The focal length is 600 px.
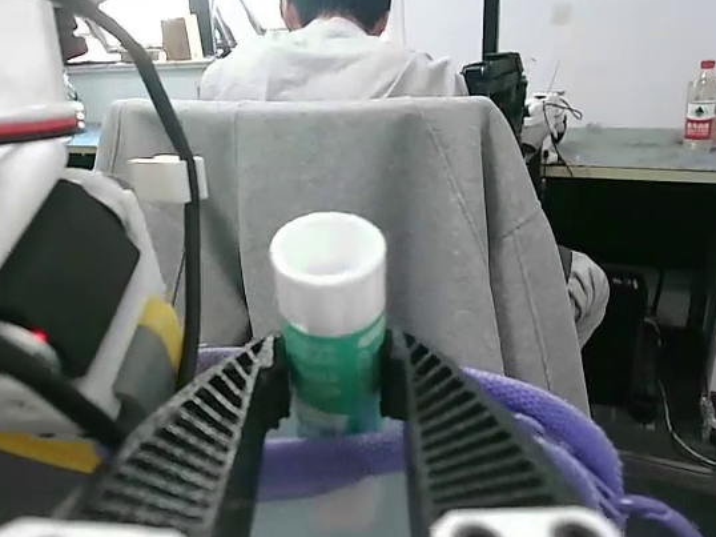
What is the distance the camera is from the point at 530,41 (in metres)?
1.642

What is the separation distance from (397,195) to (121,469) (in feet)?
1.580

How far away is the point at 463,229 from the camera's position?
0.553m

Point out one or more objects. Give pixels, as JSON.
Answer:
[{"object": "glue stick", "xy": [329, 280]}]

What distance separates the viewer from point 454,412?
102mm

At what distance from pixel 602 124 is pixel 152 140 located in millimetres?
1351

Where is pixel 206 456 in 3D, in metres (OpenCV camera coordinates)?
(-0.024, 0.029, 0.095)

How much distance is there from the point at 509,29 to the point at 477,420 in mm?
1744

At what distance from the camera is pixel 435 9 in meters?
1.725

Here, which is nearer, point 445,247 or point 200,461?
point 200,461

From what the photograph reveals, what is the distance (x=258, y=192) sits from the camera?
0.575 metres

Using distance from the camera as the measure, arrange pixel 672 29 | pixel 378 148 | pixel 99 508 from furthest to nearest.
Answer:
pixel 672 29 → pixel 378 148 → pixel 99 508

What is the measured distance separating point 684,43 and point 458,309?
4.253ft

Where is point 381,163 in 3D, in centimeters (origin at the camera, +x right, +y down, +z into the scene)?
(2.1, -9.7, 55.2)

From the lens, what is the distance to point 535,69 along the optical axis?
5.451ft

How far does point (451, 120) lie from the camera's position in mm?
543

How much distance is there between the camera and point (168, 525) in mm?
81

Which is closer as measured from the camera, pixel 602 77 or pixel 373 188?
pixel 373 188
